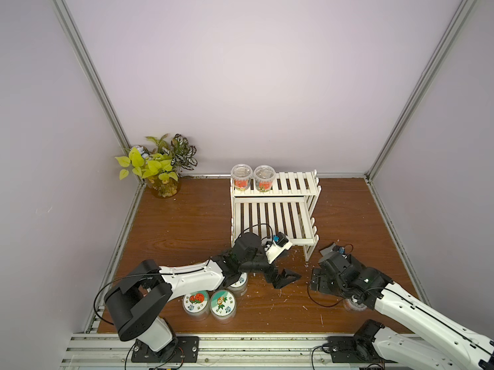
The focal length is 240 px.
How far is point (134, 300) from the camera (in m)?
0.467
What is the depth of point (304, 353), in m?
0.748
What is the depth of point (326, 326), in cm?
79.7
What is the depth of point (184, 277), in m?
0.521
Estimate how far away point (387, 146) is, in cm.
109.7
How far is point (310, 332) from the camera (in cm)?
78.0
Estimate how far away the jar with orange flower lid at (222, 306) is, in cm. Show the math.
Edge pixels: (209, 306), (236, 306)
Actual size ≈ 8.5 cm
Size in the image = 236 − 209 = 27 px
Distance = focal length × actual size ÷ size in the image = 240 × 8.5 ÷ 27 = 75.6 cm
